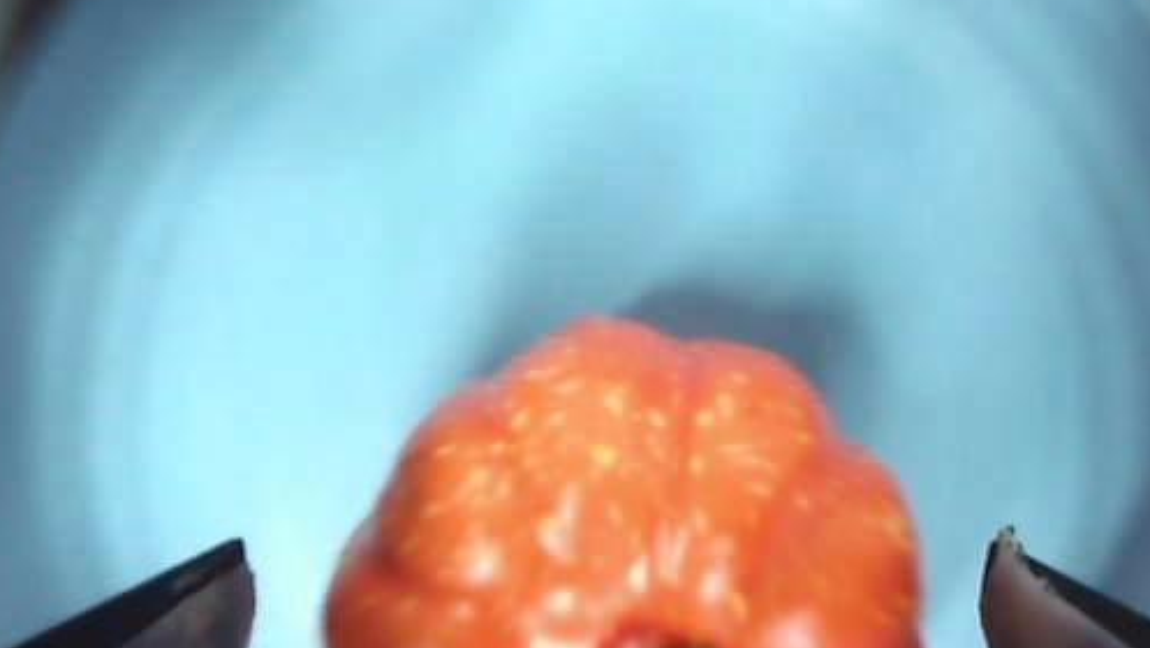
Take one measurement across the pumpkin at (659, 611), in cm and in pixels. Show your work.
Physical size ≈ 7.2 cm
Edge pixels: (327, 644), (917, 587)
Apparent size = √((917 - 327)² + (644 - 587)²) = 593 px
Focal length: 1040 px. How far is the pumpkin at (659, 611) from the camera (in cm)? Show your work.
Distance from the camera = focal length · physical size / apparent size = 1040 · 7.2 / 593 = 12.6 cm
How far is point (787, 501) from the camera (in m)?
0.119
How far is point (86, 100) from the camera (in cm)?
15.9
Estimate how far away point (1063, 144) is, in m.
0.165
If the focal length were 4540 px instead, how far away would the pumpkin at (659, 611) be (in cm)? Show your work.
Distance from the camera = focal length · physical size / apparent size = 4540 · 7.2 / 593 = 55.1 cm
